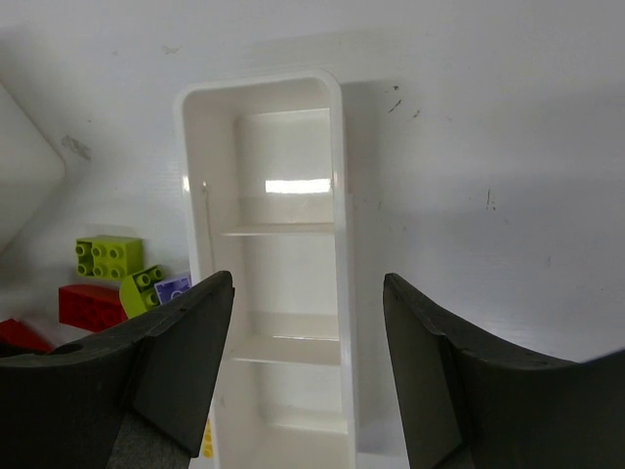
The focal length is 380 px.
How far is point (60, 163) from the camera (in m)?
0.31
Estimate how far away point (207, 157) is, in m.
0.24
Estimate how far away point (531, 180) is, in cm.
23.8
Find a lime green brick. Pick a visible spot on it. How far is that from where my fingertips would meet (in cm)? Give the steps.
Where the fingertips would meet: at (306, 281), depth ≈ 14.9 cm
Lime green brick: at (109, 258), depth ≈ 30.0 cm
Ahead = object depth − fingertip depth = 30.0 − 14.9 = 15.1 cm
Right of the fingertips ≈ -16.1 cm
Down from the fingertips ≈ 0.2 cm
Straight-line distance = √(ahead² + right² + down²) = √(15.1² + (-16.1)² + 0.2²) = 22.1 cm
